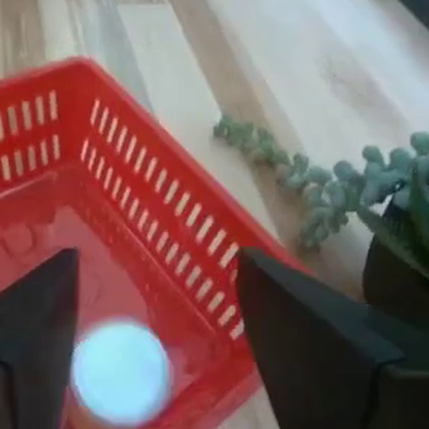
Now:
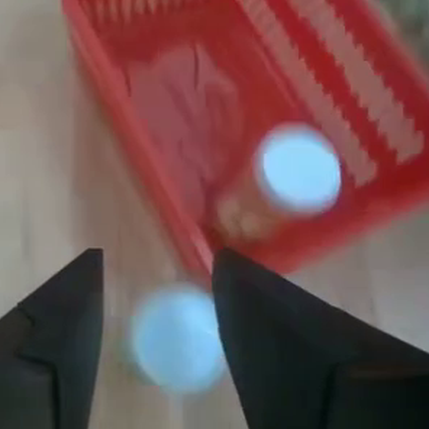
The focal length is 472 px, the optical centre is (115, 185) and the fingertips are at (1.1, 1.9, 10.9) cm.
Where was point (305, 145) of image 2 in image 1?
[127, 332]
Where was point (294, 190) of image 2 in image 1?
[111, 403]
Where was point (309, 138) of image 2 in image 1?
[133, 322]
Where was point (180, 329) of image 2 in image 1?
out of view
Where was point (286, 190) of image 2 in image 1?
[102, 404]
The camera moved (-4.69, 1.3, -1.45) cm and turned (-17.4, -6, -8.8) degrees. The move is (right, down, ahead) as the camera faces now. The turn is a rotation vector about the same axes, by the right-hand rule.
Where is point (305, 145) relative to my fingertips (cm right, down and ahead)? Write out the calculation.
In image 1: (127, 332)
Lens distortion: small
Without the rotation = (127, 332) rotated by (17.4, 6, 8.8) degrees = (164, 189)
Shift in x = 164 - 305 = -141 px
Pixels from centre = 164 - 115 = 49 px
Depth = (focal length * move right - pixels from centre * move ahead) / shift = (472 * (-4.69) - 49 * (-1.45)) / (-141) = (-2213.68 - (-71.05)) / (-141) = -2142.63 / (-141) = 15.2 cm
Right of the camera = (x - centre x) * depth / focal length = (305 - 115) * 15.2 / 472 = 6.1 cm
Down from the camera = (y - centre y) * depth / focal length = (145 - 185) * 15.2 / 472 = -1.3 cm
Offset = (right, down, depth) - fingertips = (6.1, -1.3, 15.2) - (1.1, 1.9, 10.9) = (5.0, -3.2, 4.3) cm
If I closed now, would that point be between the fingertips? no
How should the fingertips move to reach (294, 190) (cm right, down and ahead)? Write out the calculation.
In image 1: (111, 403)
Lens distortion: small
Without the rotation = (111, 403) rotated by (17.4, 6, 8.8) degrees = (139, 248)
Shift in x = 139 - 294 = -155 px
Pixels from centre = 139 - 115 = 24 px
Depth = (focal length * move right - pixels from centre * move ahead) / shift = (472 * (-4.69) - 24 * (-1.45)) / (-155) = (-2213.68 - (-34.8)) / (-155) = -2178.88 / (-155) = 14.1 cm
Right of the camera = (x - centre x) * depth / focal length = (294 - 115) * 14.1 / 472 = 5.3 cm
Down from the camera = (y - centre y) * depth / focal length = (190 - 185) * 14.1 / 472 = 0.1 cm
Offset = (right, down, depth) - fingertips = (5.3, 0.1, 14.1) - (1.1, 1.9, 10.9) = (4.2, -1.8, 3.2) cm
If I closed now, would that point be between the fingertips? no
